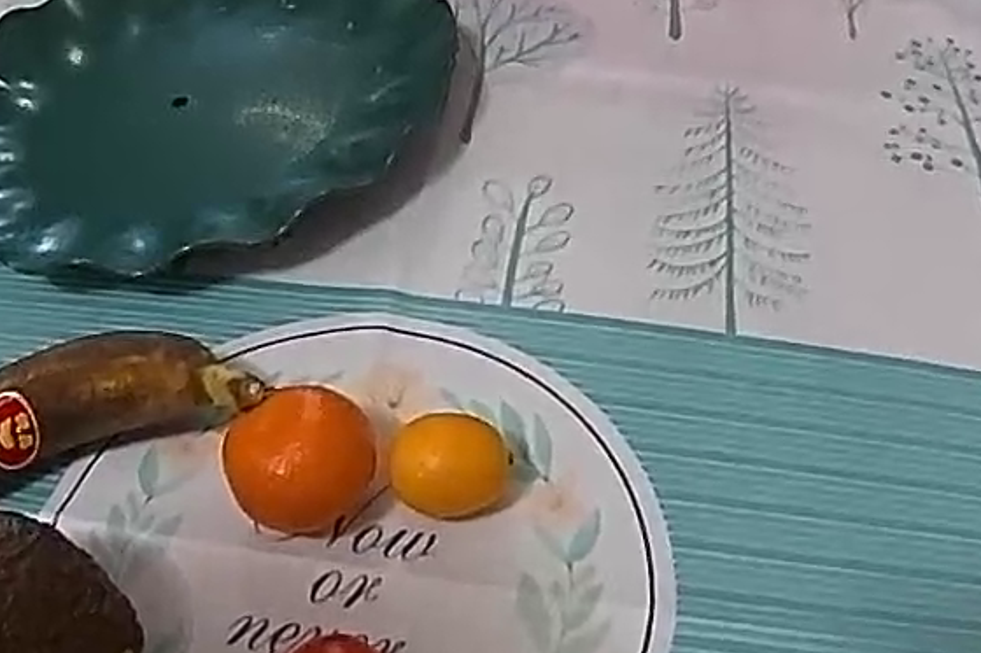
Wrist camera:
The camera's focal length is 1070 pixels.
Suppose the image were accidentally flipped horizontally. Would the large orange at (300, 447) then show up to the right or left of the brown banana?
left
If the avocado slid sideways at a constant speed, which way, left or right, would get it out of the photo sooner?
left
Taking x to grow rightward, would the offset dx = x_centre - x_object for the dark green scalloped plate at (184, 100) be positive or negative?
positive
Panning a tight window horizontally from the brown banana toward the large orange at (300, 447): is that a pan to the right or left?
right
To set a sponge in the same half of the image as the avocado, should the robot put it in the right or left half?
left
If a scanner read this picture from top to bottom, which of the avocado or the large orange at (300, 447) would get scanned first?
the large orange
